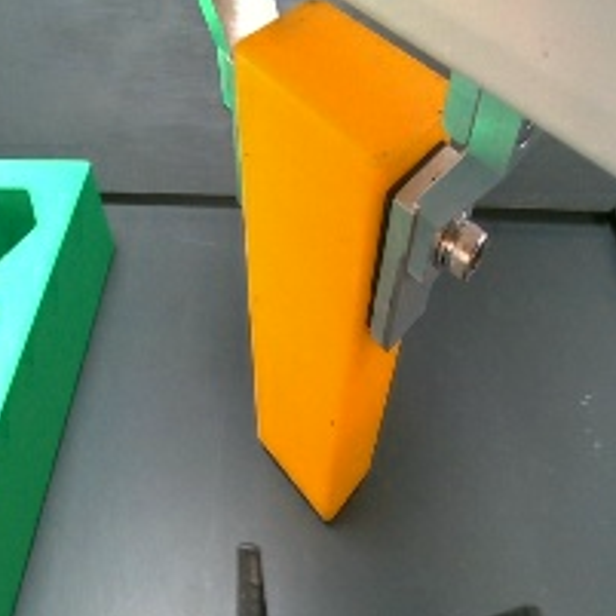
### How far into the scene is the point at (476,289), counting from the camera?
Roughly 301 mm.

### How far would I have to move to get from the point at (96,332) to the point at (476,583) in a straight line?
Roughly 226 mm.

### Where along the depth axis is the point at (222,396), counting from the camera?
Roughly 257 mm.

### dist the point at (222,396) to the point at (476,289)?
Roughly 163 mm.

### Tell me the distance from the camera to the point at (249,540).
Roughly 217 mm.

